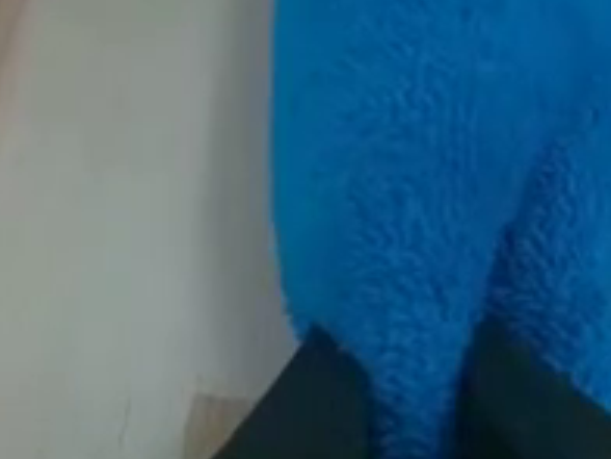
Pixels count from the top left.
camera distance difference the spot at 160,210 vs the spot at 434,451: 3.7 cm
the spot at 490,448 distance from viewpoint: 8.4 cm
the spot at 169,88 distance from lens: 13.2 cm
